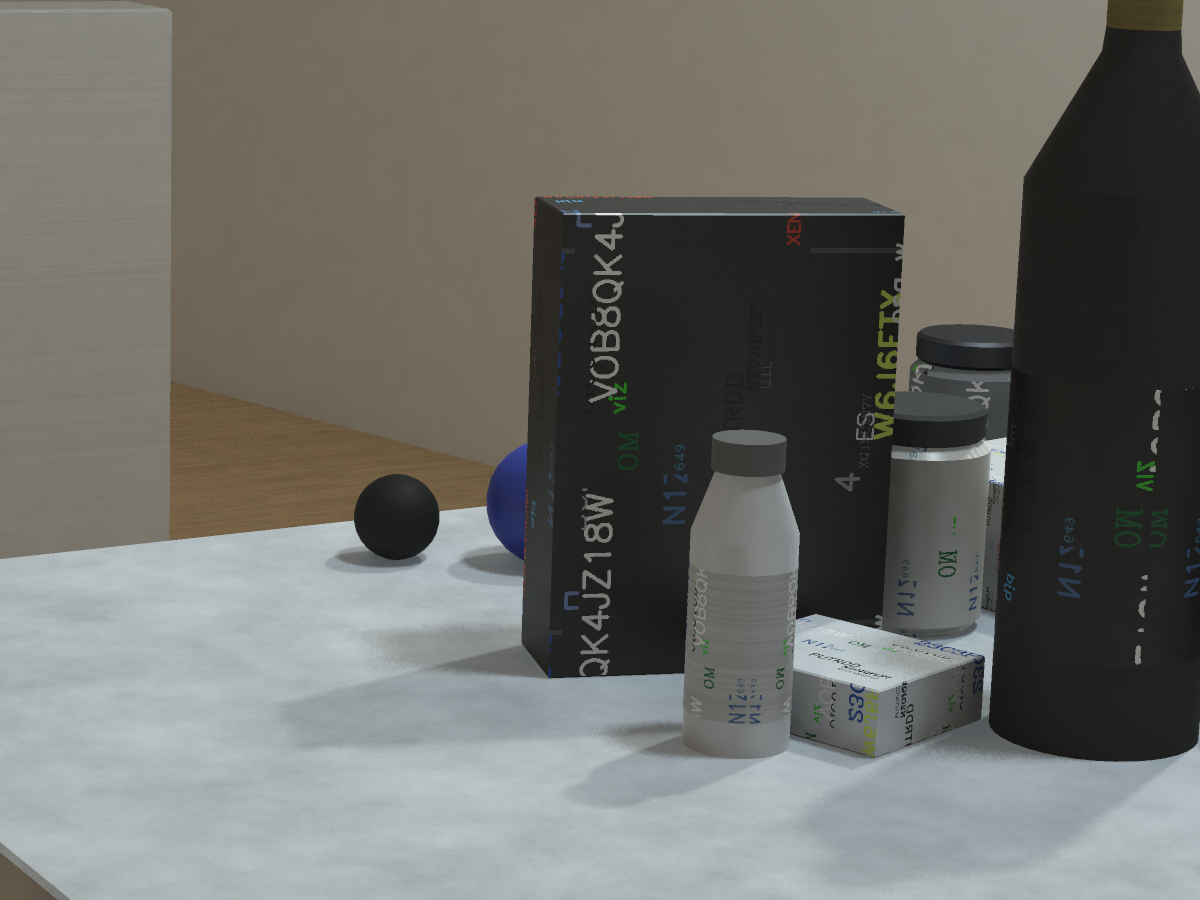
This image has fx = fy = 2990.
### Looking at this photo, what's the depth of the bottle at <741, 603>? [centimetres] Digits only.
120

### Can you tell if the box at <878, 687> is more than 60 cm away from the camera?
Yes

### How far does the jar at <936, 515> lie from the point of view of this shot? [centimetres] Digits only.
138

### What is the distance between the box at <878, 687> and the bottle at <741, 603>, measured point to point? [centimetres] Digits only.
7

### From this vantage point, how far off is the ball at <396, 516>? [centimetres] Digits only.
148

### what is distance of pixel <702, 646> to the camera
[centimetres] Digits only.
121

